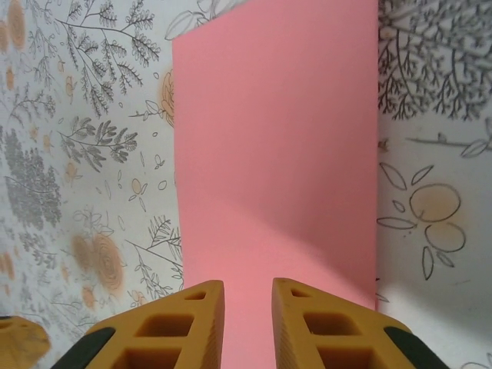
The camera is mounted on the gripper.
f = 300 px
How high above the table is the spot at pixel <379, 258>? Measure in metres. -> Its height is 0.000 m.
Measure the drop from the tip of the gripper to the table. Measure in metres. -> The tips are 0.032 m up.
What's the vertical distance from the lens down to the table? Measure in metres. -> The camera is at 0.099 m.
